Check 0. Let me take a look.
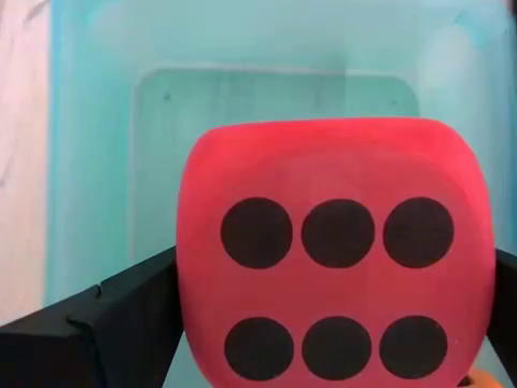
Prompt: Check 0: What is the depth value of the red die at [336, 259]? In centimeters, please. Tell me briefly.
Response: Estimated at 7.9 centimeters.

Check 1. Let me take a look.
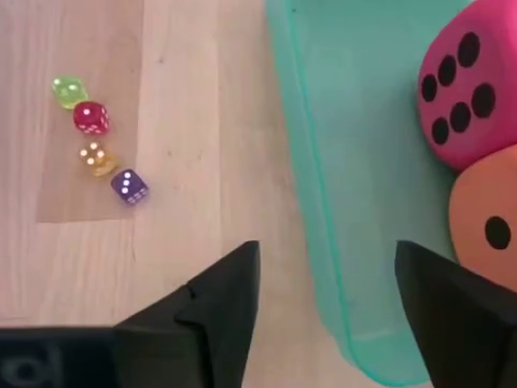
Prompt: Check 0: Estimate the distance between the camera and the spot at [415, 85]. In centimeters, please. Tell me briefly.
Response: The camera is 21.4 centimeters from the spot at [415, 85].

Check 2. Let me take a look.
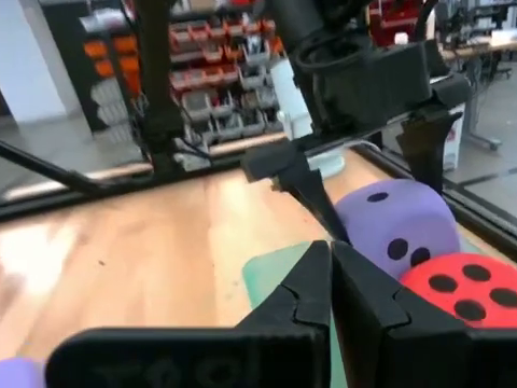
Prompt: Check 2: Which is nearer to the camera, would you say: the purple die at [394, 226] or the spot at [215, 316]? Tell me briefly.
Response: The purple die at [394, 226] is the nearer one.

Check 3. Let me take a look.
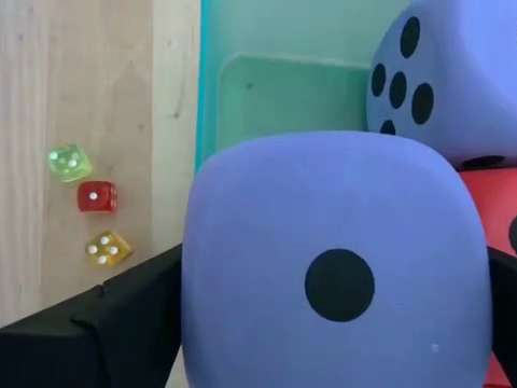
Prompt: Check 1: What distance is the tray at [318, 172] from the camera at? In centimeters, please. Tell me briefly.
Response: I'd say 21.5 centimeters.

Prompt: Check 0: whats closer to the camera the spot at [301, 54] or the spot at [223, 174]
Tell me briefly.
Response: The spot at [223, 174] is the nearer one.

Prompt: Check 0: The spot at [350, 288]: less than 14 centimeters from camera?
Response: Yes

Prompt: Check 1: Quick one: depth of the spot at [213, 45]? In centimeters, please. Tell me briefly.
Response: 23.5 centimeters or so.

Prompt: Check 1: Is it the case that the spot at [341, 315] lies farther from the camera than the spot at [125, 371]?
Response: Yes

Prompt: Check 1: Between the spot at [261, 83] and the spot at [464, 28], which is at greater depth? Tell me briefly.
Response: The spot at [261, 83] lies farther out.

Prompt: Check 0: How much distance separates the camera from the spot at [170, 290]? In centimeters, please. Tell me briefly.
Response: Depth: 8.9 centimeters.

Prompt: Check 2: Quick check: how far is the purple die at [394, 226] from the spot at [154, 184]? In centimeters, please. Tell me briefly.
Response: roughly 54.4 centimeters

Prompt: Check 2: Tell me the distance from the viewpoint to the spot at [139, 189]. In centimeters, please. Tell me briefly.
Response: The spot at [139, 189] sits about 69.9 centimeters away.

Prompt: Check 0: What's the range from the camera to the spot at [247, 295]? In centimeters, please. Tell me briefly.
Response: Around 8.2 centimeters.

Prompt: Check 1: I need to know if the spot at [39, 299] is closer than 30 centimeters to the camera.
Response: Yes

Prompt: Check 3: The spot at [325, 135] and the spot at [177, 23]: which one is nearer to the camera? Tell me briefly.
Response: The spot at [325, 135], I think.

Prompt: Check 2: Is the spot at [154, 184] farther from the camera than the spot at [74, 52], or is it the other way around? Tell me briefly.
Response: The spot at [74, 52] sits farther back.

